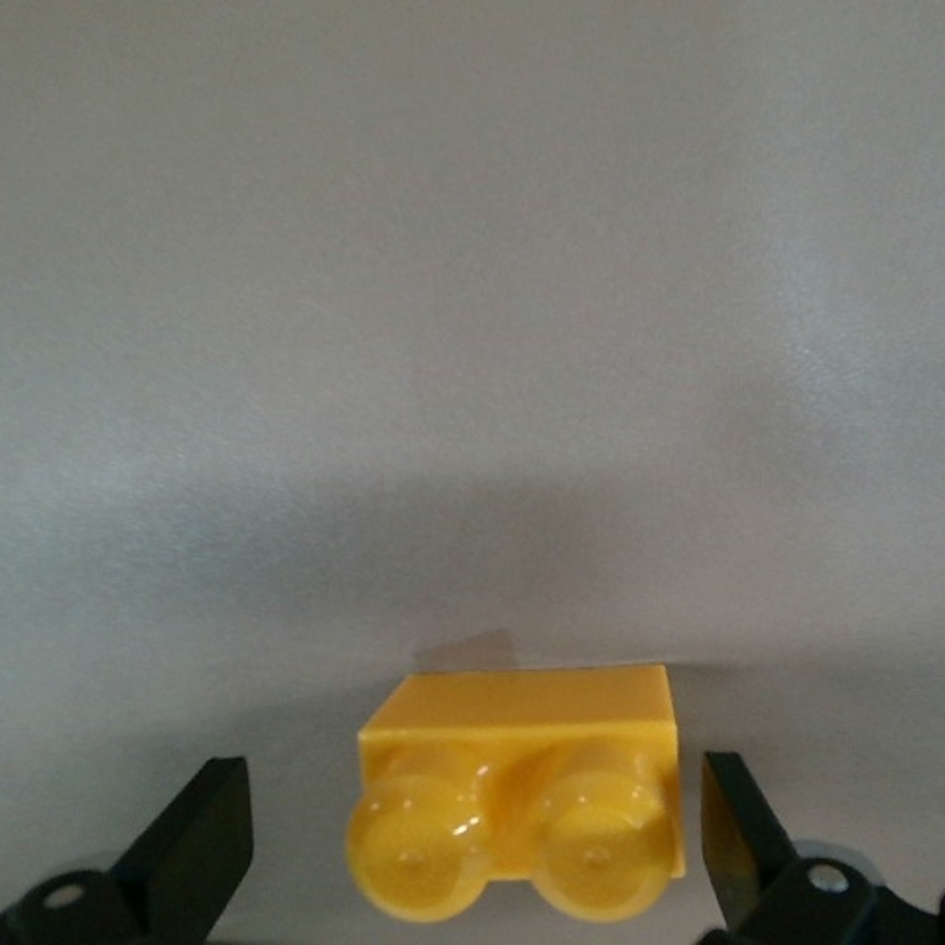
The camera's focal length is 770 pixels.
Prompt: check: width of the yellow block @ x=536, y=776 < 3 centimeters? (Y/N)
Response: N

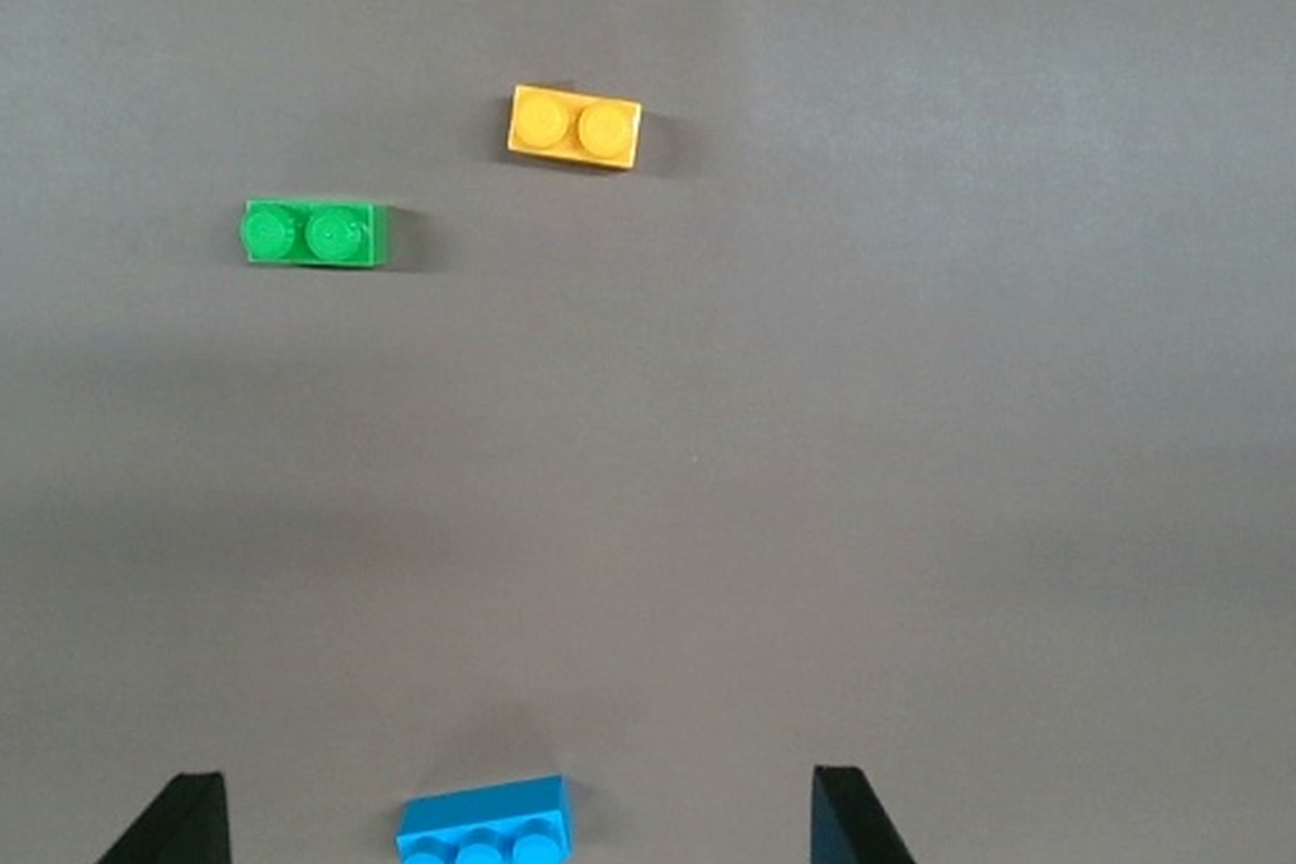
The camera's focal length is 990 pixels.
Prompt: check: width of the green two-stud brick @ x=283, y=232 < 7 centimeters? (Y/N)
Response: Y

